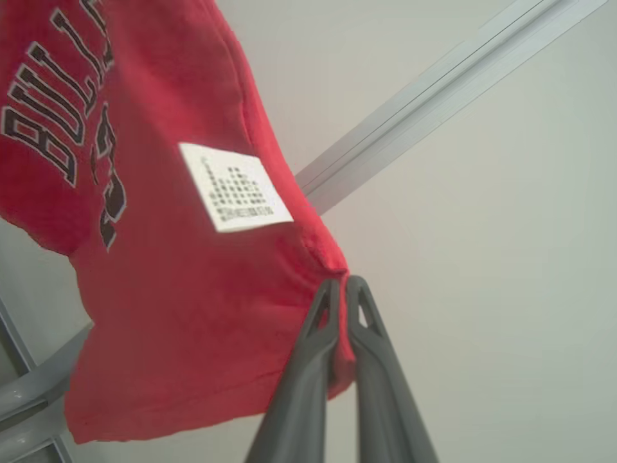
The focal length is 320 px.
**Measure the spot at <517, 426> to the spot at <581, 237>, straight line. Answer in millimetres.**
191 millimetres

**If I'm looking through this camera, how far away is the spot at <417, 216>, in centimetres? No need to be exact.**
33 centimetres

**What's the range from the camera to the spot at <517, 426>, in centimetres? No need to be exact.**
27 centimetres

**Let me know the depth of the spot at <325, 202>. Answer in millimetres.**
380 millimetres

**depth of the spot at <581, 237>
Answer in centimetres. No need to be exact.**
28 centimetres

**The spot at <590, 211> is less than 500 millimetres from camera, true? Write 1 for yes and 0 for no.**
1

